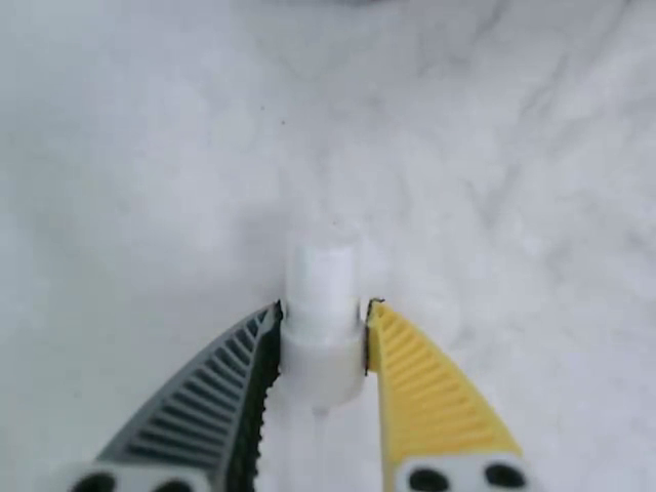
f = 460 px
How far from the camera would you say the spot at pixel (477, 257) is in cm? Reply in plain English.
The distance from the camera to the spot at pixel (477, 257) comes out to 14.0 centimetres.

distance camera the spot at pixel (197, 320)
Answer in cm. Reply in plain English.
The distance from the camera to the spot at pixel (197, 320) is 15.1 centimetres.

Along the optical axis, what's the offset from the spot at pixel (550, 105) to the spot at pixel (39, 248) in cm? Reply in plain English.
From the camera, the spot at pixel (39, 248) is more distant than the spot at pixel (550, 105) by 2.1 centimetres.

Work out how far the spot at pixel (629, 452) is from the camera's viewpoint. Answer in cm. Reply in plain English.
The range from the camera to the spot at pixel (629, 452) is 13.8 centimetres.

How far is the spot at pixel (203, 182) from me, looking through this camera in cm? Reply in plain English.
Seen from the camera, the spot at pixel (203, 182) lies at a depth of 14.8 centimetres.

Report the depth value at the spot at pixel (490, 63). Answer in cm. Reply in plain English.
The distance from the camera to the spot at pixel (490, 63) is 13.5 centimetres.

